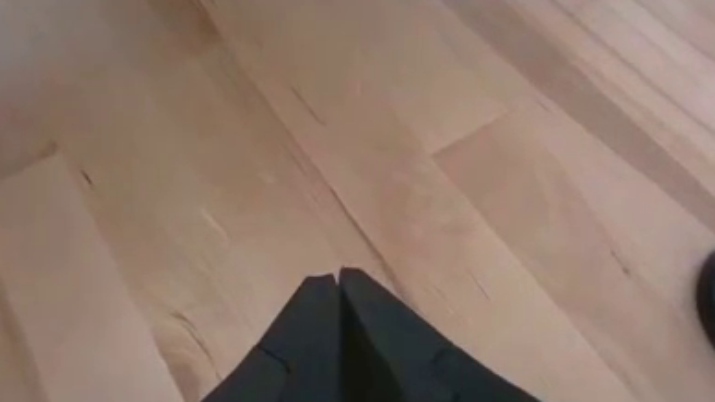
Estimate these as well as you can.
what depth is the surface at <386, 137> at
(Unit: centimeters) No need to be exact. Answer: About 27 cm.
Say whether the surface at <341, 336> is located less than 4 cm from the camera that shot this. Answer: Nope.
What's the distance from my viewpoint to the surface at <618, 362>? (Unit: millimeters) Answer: About 234 mm.
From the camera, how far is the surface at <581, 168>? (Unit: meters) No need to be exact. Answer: About 0.27 m.
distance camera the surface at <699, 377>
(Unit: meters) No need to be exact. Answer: About 0.24 m.
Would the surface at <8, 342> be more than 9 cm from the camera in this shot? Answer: Yep.
